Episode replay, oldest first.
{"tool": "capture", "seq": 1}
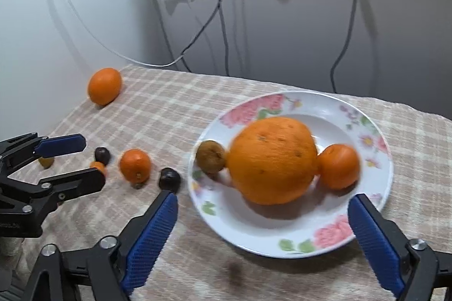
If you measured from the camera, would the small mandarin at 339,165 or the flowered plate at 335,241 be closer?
The flowered plate
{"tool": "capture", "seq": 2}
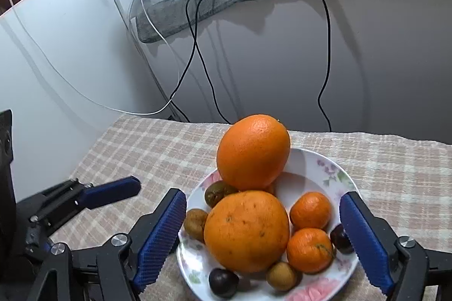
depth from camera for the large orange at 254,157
Approximately 19.3 centimeters
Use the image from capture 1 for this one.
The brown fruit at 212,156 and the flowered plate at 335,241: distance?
Approximately 11.5 centimeters
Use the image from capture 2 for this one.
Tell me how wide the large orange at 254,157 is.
Approximately 6.2 centimeters
